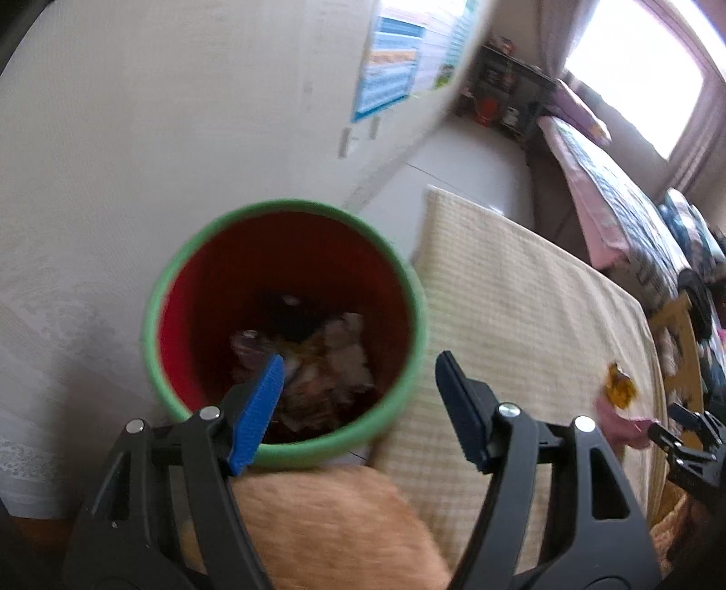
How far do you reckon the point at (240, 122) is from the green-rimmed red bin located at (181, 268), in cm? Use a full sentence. The 3D distance between the point at (240, 122) and the green-rimmed red bin located at (181, 268) comes to 21.7 centimeters.
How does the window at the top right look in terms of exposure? Overexposed, bright white
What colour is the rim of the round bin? Green
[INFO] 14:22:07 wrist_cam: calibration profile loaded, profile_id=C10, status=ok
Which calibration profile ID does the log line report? The log line reports calibration profile ID C10.
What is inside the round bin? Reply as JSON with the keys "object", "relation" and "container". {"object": "crumpled wrappers", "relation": "in", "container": "round bin"}
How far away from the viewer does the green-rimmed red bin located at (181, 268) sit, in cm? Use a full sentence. In this image, the depth of the green-rimmed red bin located at (181, 268) is roughly 22.8 centimeters.
